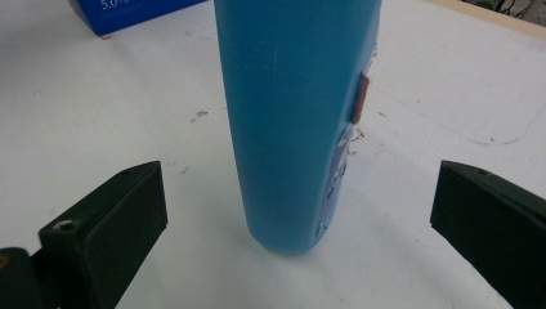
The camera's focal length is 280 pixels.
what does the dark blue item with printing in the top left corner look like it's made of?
cardboard

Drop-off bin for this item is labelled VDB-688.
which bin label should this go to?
VDB-688

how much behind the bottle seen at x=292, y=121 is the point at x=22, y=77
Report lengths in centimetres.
19.3 cm farther.

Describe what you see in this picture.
A tall blue object with a worn, peeling side stands on a marked white surface between two black gripper fingers, with part of a dark blue printed box at the top left.

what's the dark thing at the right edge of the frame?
a gripper finger

